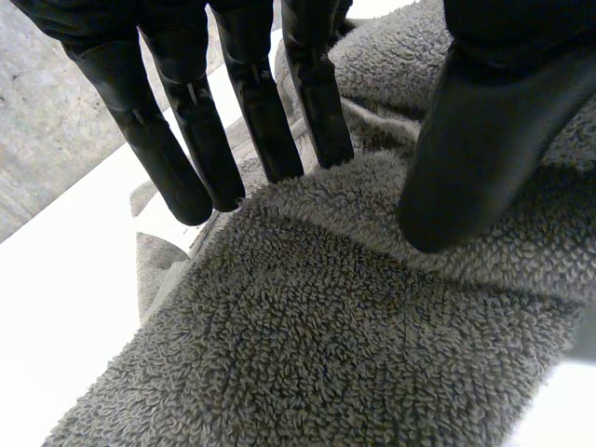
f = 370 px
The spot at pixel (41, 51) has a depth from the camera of 0.569 m.
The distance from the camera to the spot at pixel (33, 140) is 0.564 m.
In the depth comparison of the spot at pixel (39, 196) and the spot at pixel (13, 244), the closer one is the spot at pixel (13, 244).
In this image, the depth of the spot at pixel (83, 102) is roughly 0.617 m.
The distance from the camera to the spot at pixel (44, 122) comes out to 0.574 m.
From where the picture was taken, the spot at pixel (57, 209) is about 0.537 m away.
